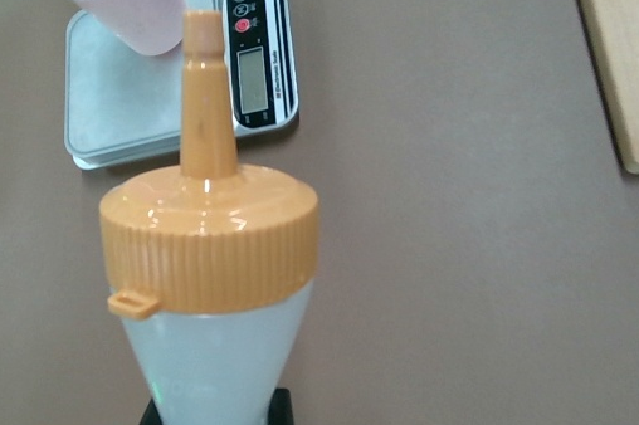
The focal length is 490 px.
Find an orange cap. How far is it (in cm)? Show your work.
Position in the image: (210, 234)
Endpoints: (195, 11), (216, 312)
Span in the image = √((216 − 195)² + (312 − 11)²) = 302 px
Actual span ≈ 6.3 cm
Depth = focal length × actual span / span in the image = 490 × 6.3 / 302 = 10.2 cm
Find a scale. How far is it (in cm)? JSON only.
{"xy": [123, 93], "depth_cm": 39.9}
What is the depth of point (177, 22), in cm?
37.1
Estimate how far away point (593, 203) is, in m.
0.308
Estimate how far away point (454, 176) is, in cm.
33.9
